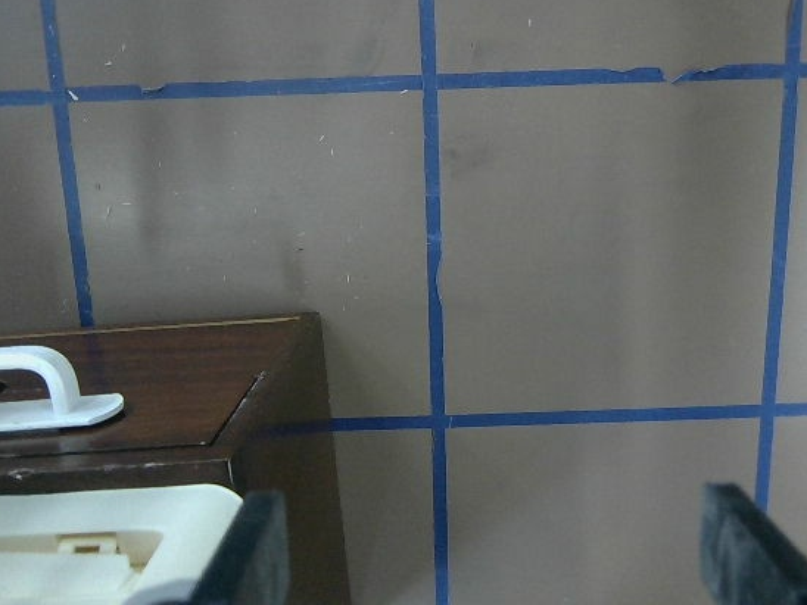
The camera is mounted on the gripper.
The separation between the fingertips and the handle seen at <67, 409> measures 25 centimetres.
